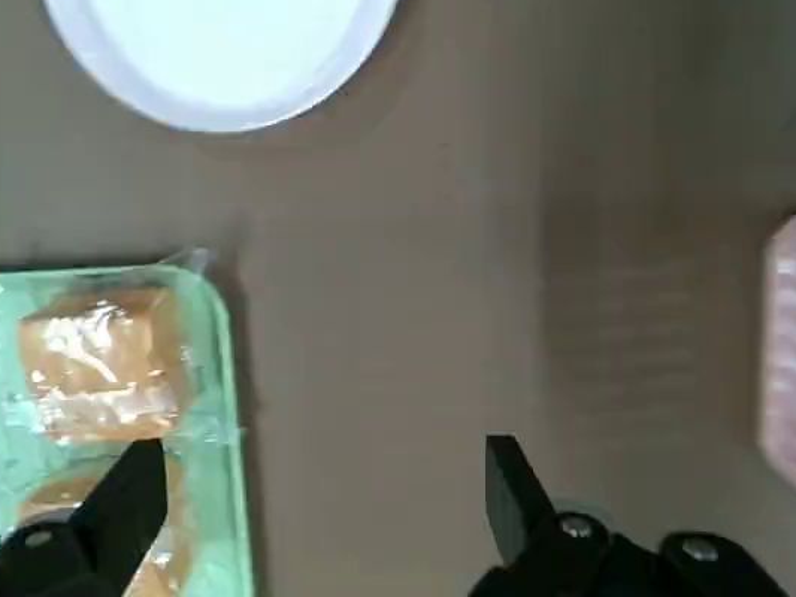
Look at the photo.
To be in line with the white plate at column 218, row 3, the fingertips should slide 6.7cm left.
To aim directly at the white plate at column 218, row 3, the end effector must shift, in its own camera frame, up.
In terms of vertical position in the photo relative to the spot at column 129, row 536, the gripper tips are further up.
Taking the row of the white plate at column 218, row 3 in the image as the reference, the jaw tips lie below it.
